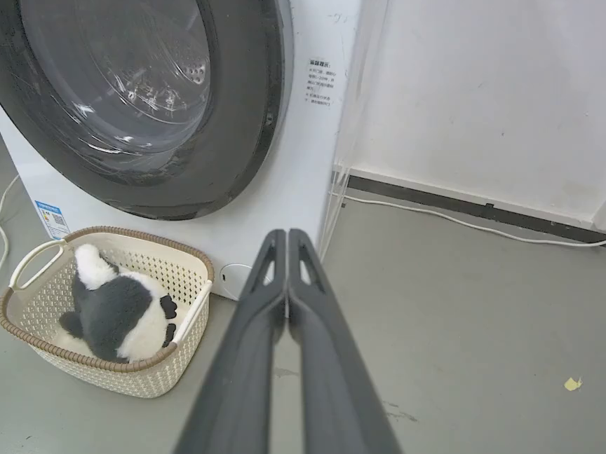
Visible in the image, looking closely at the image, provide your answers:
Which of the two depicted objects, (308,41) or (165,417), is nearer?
(308,41)

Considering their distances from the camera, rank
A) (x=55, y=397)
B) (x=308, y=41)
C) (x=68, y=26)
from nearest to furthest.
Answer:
(x=308, y=41) → (x=68, y=26) → (x=55, y=397)

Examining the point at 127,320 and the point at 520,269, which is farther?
the point at 520,269

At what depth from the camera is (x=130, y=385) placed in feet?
1.609

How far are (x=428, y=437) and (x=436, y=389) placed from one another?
88 millimetres

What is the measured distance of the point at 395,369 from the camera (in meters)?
0.647

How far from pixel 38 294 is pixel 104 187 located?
0.748ft

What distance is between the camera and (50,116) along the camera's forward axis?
0.492 m

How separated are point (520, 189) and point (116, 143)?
0.960 m

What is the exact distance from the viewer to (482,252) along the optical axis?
913 millimetres

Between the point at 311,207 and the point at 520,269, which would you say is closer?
the point at 311,207

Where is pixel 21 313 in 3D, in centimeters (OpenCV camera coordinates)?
(-44.8, 13.9, 51.3)

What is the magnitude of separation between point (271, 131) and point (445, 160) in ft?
2.312

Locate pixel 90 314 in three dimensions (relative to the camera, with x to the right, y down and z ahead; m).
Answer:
(-0.348, 0.143, 0.541)

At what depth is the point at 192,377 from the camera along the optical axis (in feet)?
1.914

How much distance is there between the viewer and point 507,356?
2.256 feet

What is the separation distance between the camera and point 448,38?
773 millimetres

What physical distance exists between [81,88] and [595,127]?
105.4 cm

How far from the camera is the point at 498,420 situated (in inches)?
23.38

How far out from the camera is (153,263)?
0.640 m

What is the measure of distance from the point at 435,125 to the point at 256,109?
0.665 metres

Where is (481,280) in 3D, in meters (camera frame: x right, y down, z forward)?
(0.419, 0.126, 0.838)

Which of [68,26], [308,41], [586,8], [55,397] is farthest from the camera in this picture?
[586,8]
